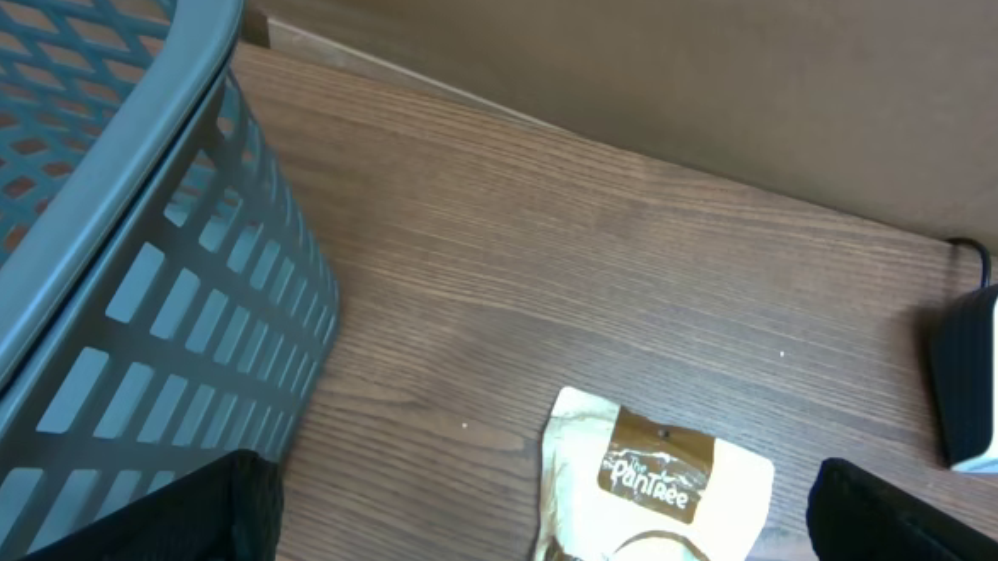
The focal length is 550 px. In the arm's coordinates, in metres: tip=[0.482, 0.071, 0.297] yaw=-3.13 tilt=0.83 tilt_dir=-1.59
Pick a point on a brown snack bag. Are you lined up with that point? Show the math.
Brown snack bag: pixel (657, 492)
Where the gripper would land if lowered straight down: (522, 501)
Offset right in the picture ≈ 0.087 m
Offset up in the picture ≈ 0.006 m
Picture right, in the arm's axes = (cos(yaw), sin(yaw)) = (cos(-3.13), sin(-3.13)) = (-1.000, -0.012)
Picture up, in the arm's axes = (-sin(yaw), cos(yaw)) = (0.012, -1.000)
Move = offset right × picture right + offset up × picture up = 0.087 × (-1.000, -0.012) + 0.006 × (0.012, -1.000) = (-0.087, -0.007) m
Target = tip + move = (0.482, 0.071) + (-0.087, -0.007) = (0.395, 0.064) m
Length of the move = √((-0.087)² + (-0.007)²) = 0.087 m
Lined up (within 0.02 m)? 0.087 ≥ 0.02, so no
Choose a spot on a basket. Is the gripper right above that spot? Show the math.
Basket: pixel (165, 284)
Where the gripper would land if lowered straight down: (522, 501)
Offset right in the picture ≈ -0.123 m
Offset up in the picture ≈ 0.065 m
Picture right, in the arm's axes = (cos(yaw), sin(yaw)) = (cos(-3.13), sin(-3.13)) = (-1.000, -0.012)
Picture up, in the arm's axes = (-sin(yaw), cos(yaw)) = (0.012, -1.000)
Move = offset right × picture right + offset up × picture up = -0.123 × (-1.000, -0.012) + 0.065 × (0.012, -1.000) = (0.124, -0.064) m
Target = tip + move = (0.482, 0.071) + (0.124, -0.064) = (0.606, 0.007) m
Length of the move = √(0.124² + (-0.064)²) = 0.140 m
Lined up (within 0.02 m)? 0.140 ≥ 0.02, so no
